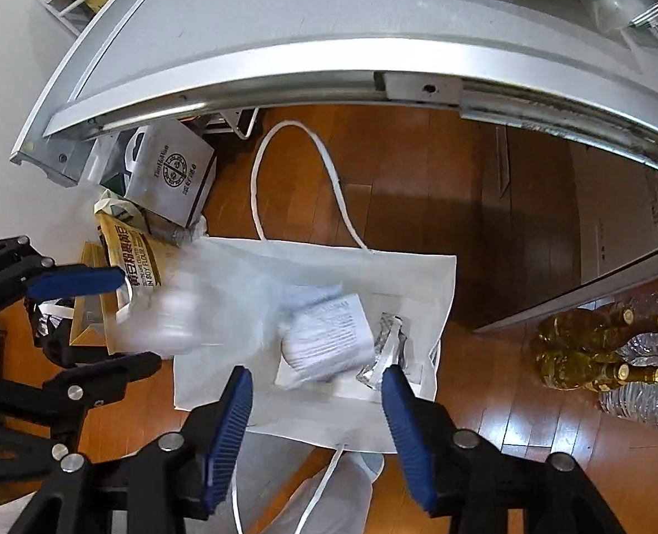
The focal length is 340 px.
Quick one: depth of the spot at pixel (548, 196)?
Looks like 12.1 inches.
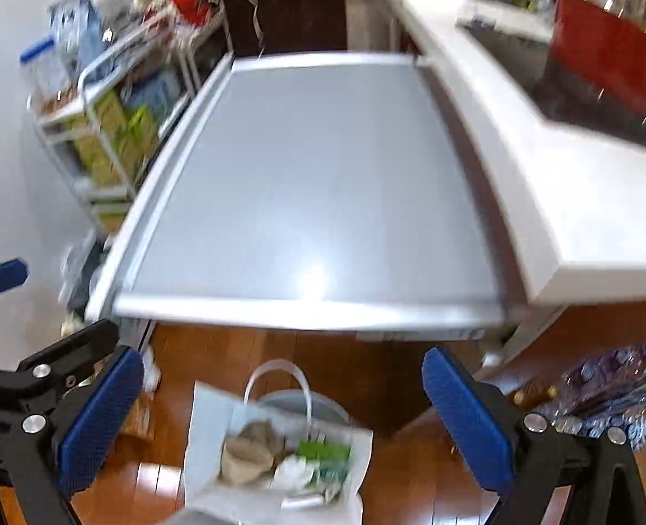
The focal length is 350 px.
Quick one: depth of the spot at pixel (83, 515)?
Looks like 25.6 inches.
